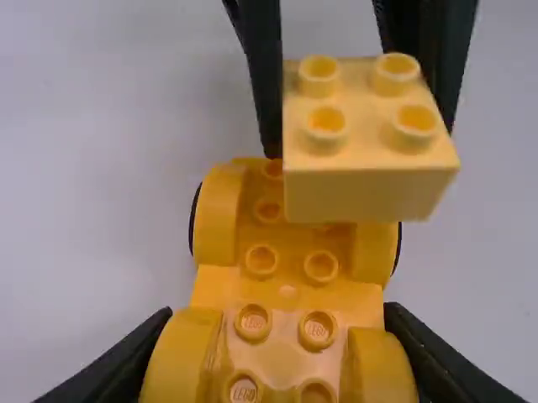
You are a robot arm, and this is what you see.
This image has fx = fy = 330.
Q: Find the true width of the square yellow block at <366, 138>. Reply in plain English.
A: To grasp the square yellow block at <366, 138>, the gripper must open about 3.1 cm.
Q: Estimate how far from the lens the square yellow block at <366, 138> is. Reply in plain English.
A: Measured from the camera, the square yellow block at <366, 138> is 6.3 cm away.
